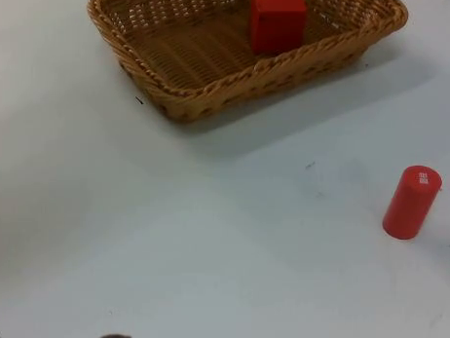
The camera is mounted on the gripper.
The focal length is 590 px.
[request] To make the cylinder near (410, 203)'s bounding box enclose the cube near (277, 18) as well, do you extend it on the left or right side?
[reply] left
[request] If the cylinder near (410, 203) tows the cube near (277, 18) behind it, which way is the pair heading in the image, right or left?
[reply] right
